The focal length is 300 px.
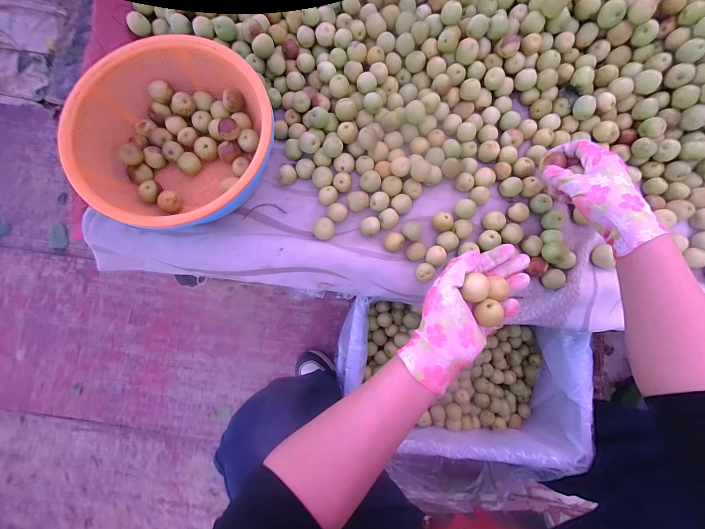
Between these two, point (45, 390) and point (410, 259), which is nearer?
point (410, 259)

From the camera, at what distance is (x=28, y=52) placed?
3.169 ft

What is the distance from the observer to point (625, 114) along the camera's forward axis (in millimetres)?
497

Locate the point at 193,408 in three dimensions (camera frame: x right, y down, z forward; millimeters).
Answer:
(-429, 388, 823)

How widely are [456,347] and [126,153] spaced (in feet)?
1.637

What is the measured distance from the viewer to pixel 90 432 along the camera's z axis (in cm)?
87.9

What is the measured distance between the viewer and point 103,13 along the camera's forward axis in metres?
0.490

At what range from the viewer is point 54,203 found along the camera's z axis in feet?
3.127

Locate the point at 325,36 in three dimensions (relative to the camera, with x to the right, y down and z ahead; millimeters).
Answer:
(-43, -363, 486)

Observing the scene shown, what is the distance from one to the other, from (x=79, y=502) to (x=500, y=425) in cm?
118.6

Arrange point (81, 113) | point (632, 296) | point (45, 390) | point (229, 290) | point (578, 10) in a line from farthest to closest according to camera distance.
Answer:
point (45, 390) → point (229, 290) → point (578, 10) → point (81, 113) → point (632, 296)

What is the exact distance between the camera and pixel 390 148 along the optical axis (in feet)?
1.614

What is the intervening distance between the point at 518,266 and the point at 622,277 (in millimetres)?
129

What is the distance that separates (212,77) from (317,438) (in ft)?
1.652

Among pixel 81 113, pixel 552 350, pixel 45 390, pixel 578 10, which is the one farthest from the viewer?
pixel 45 390

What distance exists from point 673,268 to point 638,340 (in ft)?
0.289

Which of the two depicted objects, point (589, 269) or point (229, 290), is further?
point (229, 290)

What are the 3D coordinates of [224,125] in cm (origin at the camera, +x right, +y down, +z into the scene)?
(-18.4, -20.0, 43.6)

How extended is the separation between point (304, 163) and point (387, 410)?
362mm

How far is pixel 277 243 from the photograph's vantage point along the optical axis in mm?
445

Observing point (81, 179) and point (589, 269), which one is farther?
point (589, 269)

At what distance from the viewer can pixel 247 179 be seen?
37.9 centimetres

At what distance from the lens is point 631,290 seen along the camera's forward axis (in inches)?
13.89
